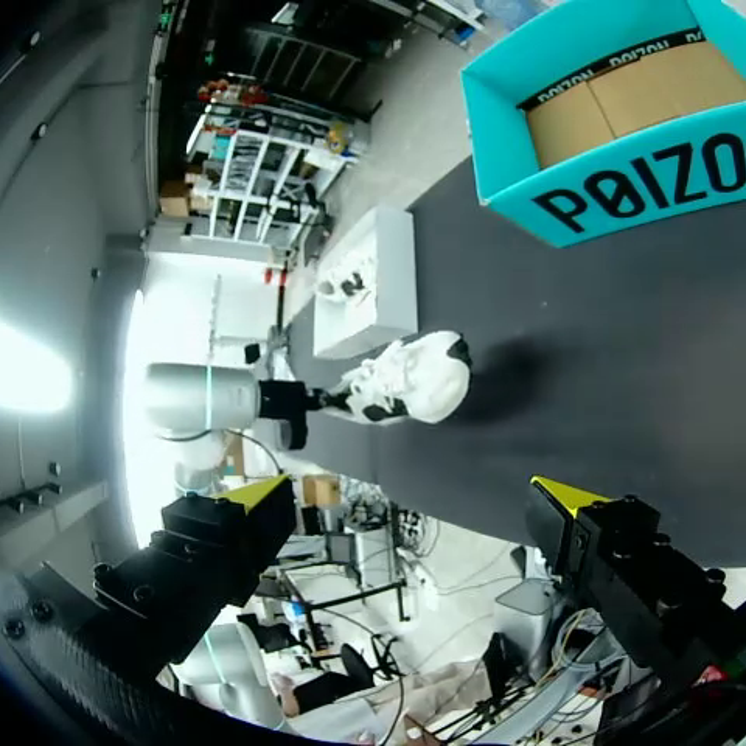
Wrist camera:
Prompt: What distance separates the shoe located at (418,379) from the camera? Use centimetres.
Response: about 40.1 centimetres

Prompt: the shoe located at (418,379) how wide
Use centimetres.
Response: about 10.3 centimetres

